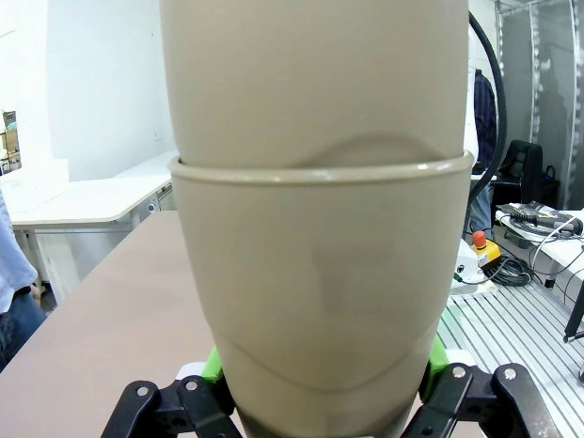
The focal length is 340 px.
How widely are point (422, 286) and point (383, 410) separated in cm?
4.3

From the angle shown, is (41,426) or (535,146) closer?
(41,426)

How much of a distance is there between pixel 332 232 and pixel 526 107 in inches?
152.26

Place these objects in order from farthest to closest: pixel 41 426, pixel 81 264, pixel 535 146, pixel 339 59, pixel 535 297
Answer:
pixel 535 146, pixel 81 264, pixel 535 297, pixel 41 426, pixel 339 59

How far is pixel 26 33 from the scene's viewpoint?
1.246m

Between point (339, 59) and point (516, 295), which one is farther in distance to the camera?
point (516, 295)

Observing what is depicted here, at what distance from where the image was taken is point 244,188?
0.202 ft

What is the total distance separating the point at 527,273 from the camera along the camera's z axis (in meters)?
0.807

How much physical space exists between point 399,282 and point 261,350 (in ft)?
0.117

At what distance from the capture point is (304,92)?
0.180 feet

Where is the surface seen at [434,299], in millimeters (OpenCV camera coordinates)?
(35, 19, 76)

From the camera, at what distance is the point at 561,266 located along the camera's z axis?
695 millimetres

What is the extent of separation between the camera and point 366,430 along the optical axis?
0.087 metres

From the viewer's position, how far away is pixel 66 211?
1.054 m

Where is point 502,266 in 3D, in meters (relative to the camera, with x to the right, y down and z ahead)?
(0.603, 0.133, 0.841)

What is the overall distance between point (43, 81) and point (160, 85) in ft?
6.151

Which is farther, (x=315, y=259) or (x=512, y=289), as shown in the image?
(x=512, y=289)

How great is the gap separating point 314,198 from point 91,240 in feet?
6.893

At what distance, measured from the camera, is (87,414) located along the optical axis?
11.27 inches

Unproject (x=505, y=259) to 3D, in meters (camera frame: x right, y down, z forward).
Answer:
(0.624, 0.117, 0.858)

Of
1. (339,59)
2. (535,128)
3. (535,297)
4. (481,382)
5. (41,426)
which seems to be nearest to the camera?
(339,59)

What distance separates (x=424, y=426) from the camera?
7.1 cm

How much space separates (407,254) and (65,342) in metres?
0.518
